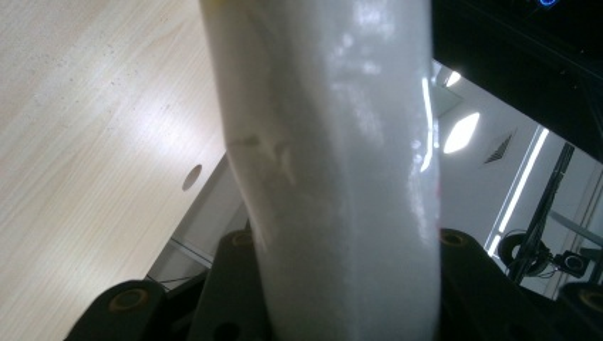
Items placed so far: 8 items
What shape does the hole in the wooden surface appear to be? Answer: Oval
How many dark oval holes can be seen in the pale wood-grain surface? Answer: One
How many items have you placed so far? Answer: I have placed 8 items so far.
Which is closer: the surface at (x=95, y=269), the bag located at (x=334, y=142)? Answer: the bag located at (x=334, y=142)
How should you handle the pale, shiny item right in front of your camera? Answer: Grip it gently to avoid tearing or crushing it
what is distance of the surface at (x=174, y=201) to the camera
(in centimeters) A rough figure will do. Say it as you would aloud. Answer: fifty centimetres
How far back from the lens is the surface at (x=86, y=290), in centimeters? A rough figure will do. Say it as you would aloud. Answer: thirty-seven centimetres
